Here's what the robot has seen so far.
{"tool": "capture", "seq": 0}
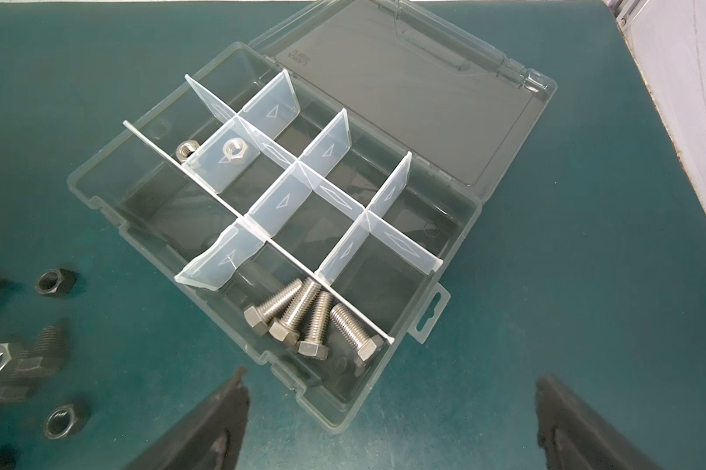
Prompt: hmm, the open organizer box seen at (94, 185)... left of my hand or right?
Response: left

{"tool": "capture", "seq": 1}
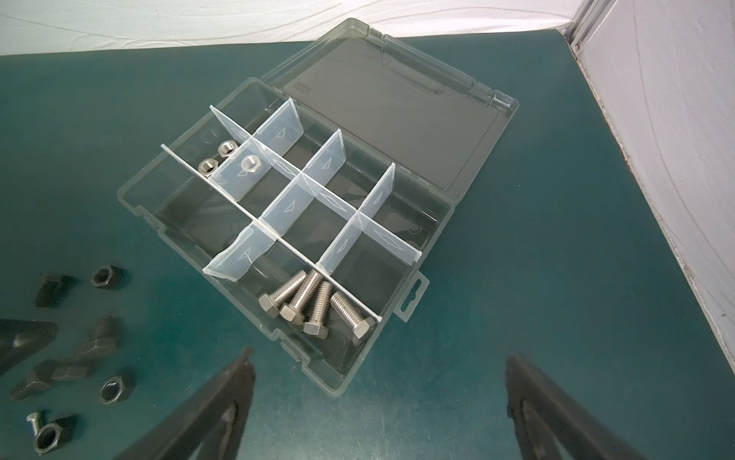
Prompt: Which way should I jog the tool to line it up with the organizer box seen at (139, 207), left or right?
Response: left

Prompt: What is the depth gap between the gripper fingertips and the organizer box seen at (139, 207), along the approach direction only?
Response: approx. 18.6 cm

